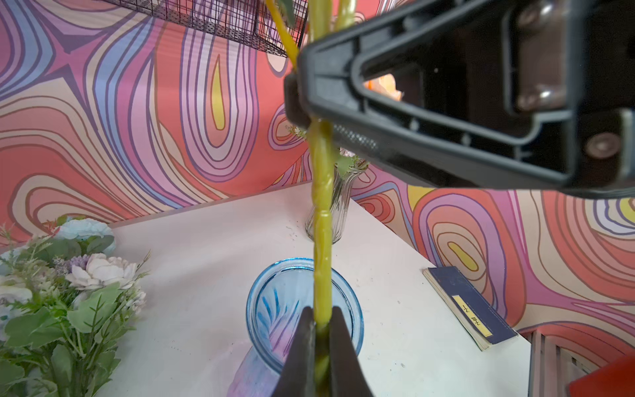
Is it the case that the spot at column 66, row 313 is closer to the camera than the spot at column 187, row 359? Return a boolean. -> True
Is it the case that the spot at column 333, row 308 is closer to the camera than the spot at column 218, row 206? Return a boolean. -> True
Is it the case that the spot at column 410, row 125 is closer to the camera than the spot at column 388, row 250? Return a boolean. -> True
What depth does the camera see the spot at column 531, row 285 at in cm? Round it. Tell me briefly. -> Close to 54 cm.
How far off is the spot at column 333, row 308 from the spot at column 410, row 125 in cm? Round it. Tell me briefly. -> Around 7 cm, point to point.
